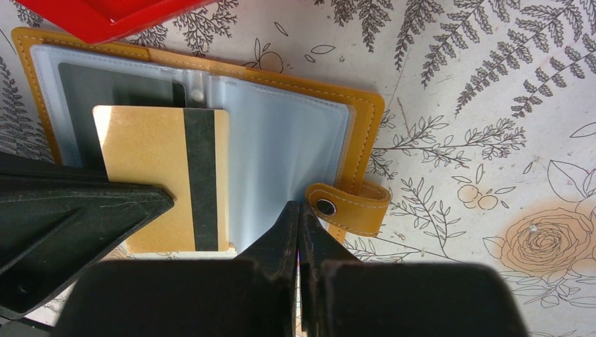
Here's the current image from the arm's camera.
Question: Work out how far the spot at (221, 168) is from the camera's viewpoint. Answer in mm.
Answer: 146 millimeters

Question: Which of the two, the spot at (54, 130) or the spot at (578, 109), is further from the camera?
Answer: the spot at (54, 130)

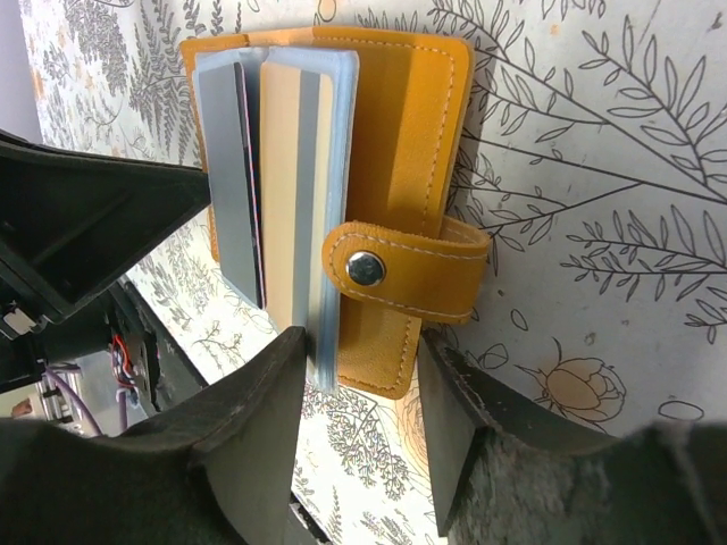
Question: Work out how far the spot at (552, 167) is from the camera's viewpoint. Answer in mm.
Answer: 110 millimeters

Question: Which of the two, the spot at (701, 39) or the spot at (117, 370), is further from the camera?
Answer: the spot at (117, 370)

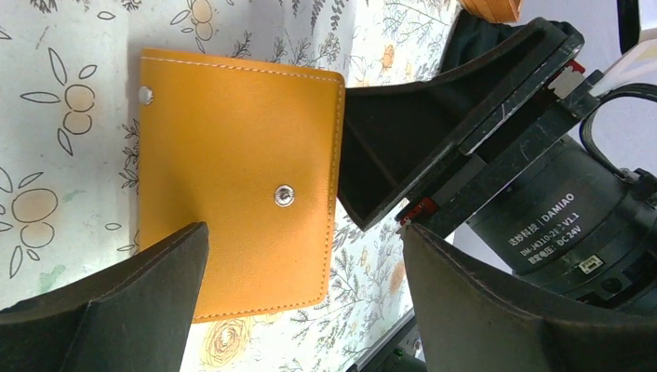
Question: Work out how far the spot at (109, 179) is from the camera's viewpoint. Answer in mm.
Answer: 140 millimeters

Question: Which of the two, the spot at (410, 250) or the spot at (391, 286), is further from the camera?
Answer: the spot at (391, 286)

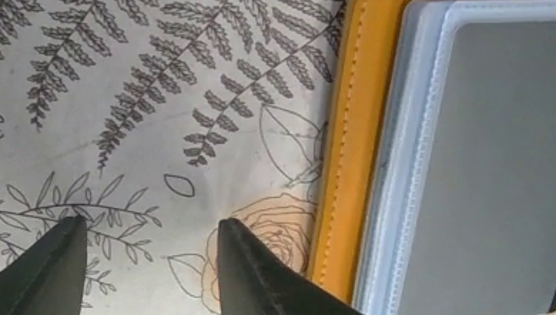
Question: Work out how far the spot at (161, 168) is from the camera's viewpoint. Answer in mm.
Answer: 145 millimeters

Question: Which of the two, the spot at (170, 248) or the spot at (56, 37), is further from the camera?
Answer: the spot at (170, 248)

